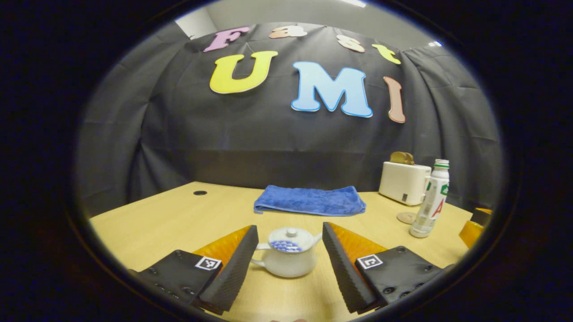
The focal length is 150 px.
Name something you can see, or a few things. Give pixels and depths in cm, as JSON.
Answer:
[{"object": "small knob", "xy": [291, 232], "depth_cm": 15.6}, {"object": "teapot", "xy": [286, 256], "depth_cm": 13.5}]

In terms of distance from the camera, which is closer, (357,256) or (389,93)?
(357,256)

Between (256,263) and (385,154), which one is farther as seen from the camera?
(385,154)

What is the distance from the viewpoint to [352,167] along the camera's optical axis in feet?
1.921

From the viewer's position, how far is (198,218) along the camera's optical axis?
0.320 meters

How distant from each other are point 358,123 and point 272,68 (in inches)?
20.26

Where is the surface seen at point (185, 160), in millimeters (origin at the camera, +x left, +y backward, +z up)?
(522, -599, 24)

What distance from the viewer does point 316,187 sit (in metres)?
0.602

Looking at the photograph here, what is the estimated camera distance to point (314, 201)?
45.1cm

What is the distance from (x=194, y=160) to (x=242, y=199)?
349 millimetres

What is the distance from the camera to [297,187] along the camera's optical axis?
60.5 centimetres

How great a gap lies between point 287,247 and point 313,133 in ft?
1.692

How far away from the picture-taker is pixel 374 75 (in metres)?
0.535

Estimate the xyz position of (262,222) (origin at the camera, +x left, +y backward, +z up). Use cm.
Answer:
(6.4, -35.3, -17.7)

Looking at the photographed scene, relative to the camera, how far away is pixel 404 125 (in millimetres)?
555

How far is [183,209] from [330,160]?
1.953 feet

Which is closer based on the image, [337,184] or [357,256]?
[357,256]

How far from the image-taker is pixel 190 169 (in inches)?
24.22
